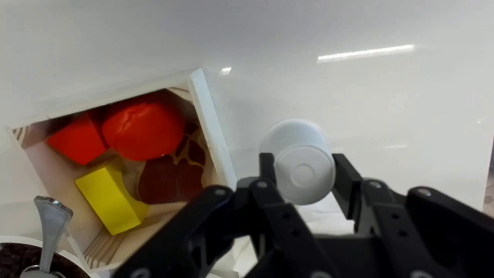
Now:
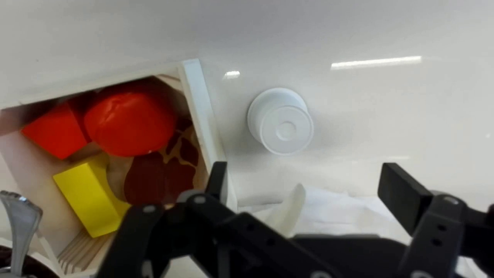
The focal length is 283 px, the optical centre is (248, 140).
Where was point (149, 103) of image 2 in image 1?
[161, 111]
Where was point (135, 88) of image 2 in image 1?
[148, 99]
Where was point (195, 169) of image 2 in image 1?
[202, 168]
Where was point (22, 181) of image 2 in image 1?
[49, 186]
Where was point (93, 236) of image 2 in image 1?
[112, 233]
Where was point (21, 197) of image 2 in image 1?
[54, 201]
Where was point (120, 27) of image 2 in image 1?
[130, 42]
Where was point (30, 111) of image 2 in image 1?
[54, 123]
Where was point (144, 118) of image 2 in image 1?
[157, 125]
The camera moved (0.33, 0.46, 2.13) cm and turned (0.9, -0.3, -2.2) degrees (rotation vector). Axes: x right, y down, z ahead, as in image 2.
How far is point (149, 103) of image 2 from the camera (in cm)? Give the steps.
Same point in image 1: (161, 111)
Lens distortion: small
Without the rotation = (161, 111) rotated by (-0.9, 0.3, 2.2) degrees = (164, 112)
Parallax in x = 164 - 149 = 15 px
Pixels from centre = 164 - 248 = -84 px
Depth = (focal length · move right - pixels from centre · move ahead) / parallax = (283 · 0.33 - (-84) · 2.13) / 15 = (93.39 - (-178.92)) / 15 = 272.31 / 15 = 18.2 cm
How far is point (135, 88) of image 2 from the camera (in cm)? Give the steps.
Same point in image 1: (148, 99)
Lens distortion: small
Without the rotation = (148, 99) rotated by (-0.9, 0.3, 2.2) degrees = (151, 100)
Parallax in x = 151 - 135 = 16 px
Pixels from centre = 151 - 248 = -97 px
Depth = (focal length · move right - pixels from centre · move ahead) / parallax = (283 · 0.33 - (-97) · 2.13) / 16 = (93.39 - (-206.61)) / 16 = 300 / 16 = 18.8 cm
